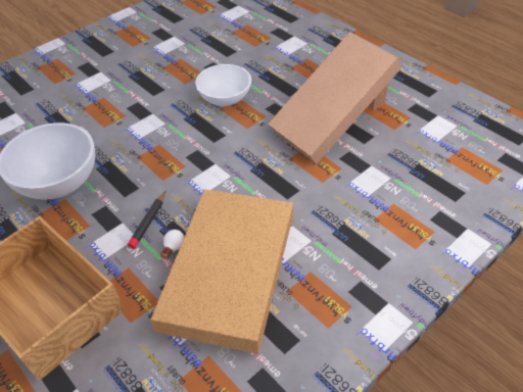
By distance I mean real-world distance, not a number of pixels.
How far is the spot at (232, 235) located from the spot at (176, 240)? around 3.3 inches
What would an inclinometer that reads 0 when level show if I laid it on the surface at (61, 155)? around 44°
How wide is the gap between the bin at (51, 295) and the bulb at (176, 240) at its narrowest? around 3.4 inches
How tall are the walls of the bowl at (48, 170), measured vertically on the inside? around 2.5 inches
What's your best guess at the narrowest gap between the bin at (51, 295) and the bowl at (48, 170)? around 2.1 inches
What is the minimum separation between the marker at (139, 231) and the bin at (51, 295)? around 2.8 inches
